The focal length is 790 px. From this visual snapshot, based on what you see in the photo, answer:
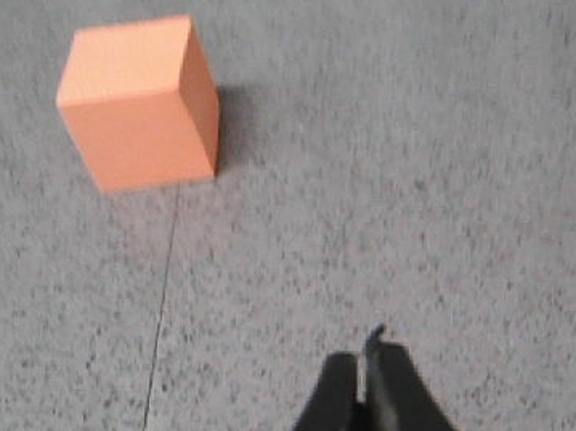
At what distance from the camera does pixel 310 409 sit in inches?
3.74

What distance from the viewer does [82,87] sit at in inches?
15.15

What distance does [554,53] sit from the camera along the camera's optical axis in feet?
1.437

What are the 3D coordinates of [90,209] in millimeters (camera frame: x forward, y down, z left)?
(417, -4, 101)

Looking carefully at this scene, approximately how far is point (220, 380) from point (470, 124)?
0.187 meters

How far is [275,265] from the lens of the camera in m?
0.369

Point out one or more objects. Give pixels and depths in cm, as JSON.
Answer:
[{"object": "orange cube", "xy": [141, 103], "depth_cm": 37.9}]

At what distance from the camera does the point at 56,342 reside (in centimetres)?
36.2

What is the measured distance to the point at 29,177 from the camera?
44.1 centimetres

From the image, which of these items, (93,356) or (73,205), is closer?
(93,356)

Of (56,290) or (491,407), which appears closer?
(491,407)

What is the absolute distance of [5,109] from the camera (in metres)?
0.486

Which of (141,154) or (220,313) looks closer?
(220,313)

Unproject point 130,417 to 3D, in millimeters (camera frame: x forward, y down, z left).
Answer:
(330, 81, 63)

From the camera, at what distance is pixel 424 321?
1.096 ft

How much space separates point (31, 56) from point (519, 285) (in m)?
0.347

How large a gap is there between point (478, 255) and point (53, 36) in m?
0.330

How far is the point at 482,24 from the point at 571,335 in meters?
0.222
